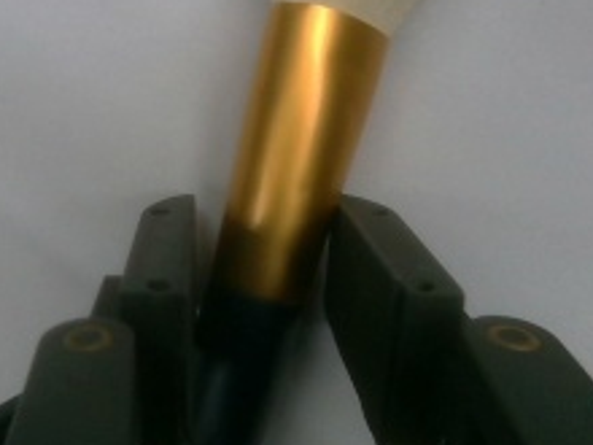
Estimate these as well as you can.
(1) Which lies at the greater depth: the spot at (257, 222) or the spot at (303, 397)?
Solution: Probably the spot at (303, 397).
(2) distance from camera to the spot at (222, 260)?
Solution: About 9.0 centimetres.
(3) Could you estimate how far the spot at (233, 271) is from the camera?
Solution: Approximately 8.8 centimetres.
